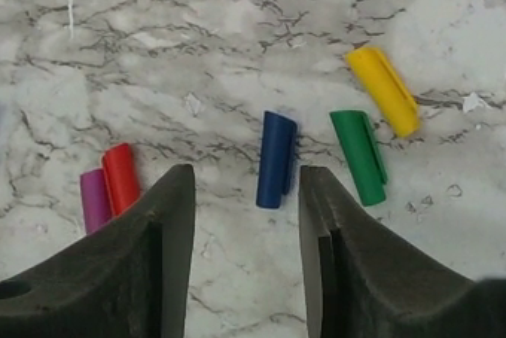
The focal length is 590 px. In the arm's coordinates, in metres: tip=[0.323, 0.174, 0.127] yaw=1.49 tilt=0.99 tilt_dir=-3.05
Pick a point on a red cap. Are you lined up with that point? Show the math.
Red cap: pixel (116, 160)
Where the gripper would land if it went straight down: (318, 167)
Offset right in the picture ≈ -0.092 m
Offset up in the picture ≈ 0.004 m
Picture right, in the arm's axes = (cos(yaw), sin(yaw)) = (cos(1.49), sin(1.49)) = (0.081, 0.997)
Picture up, in the arm's axes = (-sin(yaw), cos(yaw)) = (-0.997, 0.081)
Move = offset right * picture right + offset up * picture up = -0.092 * (0.081, 0.997) + 0.004 * (-0.997, 0.081) = (-0.011, -0.091) m
Goal = tip + move = (0.323, 0.174) + (-0.011, -0.091) = (0.312, 0.083) m
Length of the move = sqrt((-0.011)^2 + (-0.091)^2) = 0.092 m
Lined up (within 0.02 m)? 0.092 >= 0.02, so no
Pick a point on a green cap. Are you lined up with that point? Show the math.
Green cap: pixel (351, 124)
Where the gripper would land if it went straight down: (318, 167)
Offset right in the picture ≈ 0.017 m
Offset up in the picture ≈ 0.017 m
Picture right, in the arm's axes = (cos(yaw), sin(yaw)) = (cos(1.49), sin(1.49)) = (0.081, 0.997)
Picture up, in the arm's axes = (-sin(yaw), cos(yaw)) = (-0.997, 0.081)
Move = offset right * picture right + offset up * picture up = 0.017 * (0.081, 0.997) + 0.017 * (-0.997, 0.081) = (-0.016, 0.018) m
Goal = tip + move = (0.323, 0.174) + (-0.016, 0.018) = (0.307, 0.192) m
Length of the move = sqrt((-0.016)^2 + 0.018^2) = 0.024 m
Lined up (within 0.02 m)? 0.024 >= 0.02, so no
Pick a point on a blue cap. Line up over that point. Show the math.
Blue cap: pixel (279, 142)
Where the gripper would land if it went straight down: (318, 167)
Offset right in the picture ≈ -0.015 m
Offset up in the picture ≈ 0.011 m
Picture right, in the arm's axes = (cos(yaw), sin(yaw)) = (cos(1.49), sin(1.49)) = (0.081, 0.997)
Picture up, in the arm's axes = (-sin(yaw), cos(yaw)) = (-0.997, 0.081)
Move = offset right * picture right + offset up * picture up = -0.015 * (0.081, 0.997) + 0.011 * (-0.997, 0.081) = (-0.012, -0.014) m
Goal = tip + move = (0.323, 0.174) + (-0.012, -0.014) = (0.311, 0.160) m
Length of the move = sqrt((-0.012)^2 + (-0.014)^2) = 0.018 m
Lined up before moving (within 0.02 m)? 0.018 < 0.02, so yes
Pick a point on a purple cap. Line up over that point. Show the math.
Purple cap: pixel (90, 201)
Where the gripper would land if it went straight down: (318, 167)
Offset right in the picture ≈ -0.105 m
Offset up in the picture ≈ -0.016 m
Picture right, in the arm's axes = (cos(yaw), sin(yaw)) = (cos(1.49), sin(1.49)) = (0.081, 0.997)
Picture up, in the arm's axes = (-sin(yaw), cos(yaw)) = (-0.997, 0.081)
Move = offset right * picture right + offset up * picture up = -0.105 * (0.081, 0.997) + (-0.016) * (-0.997, 0.081) = (0.007, -0.106) m
Goal = tip + move = (0.323, 0.174) + (0.007, -0.106) = (0.330, 0.068) m
Length of the move = sqrt(0.007^2 + (-0.106)^2) = 0.106 m
Lined up before moving (within 0.02 m)? 0.106 >= 0.02, so no
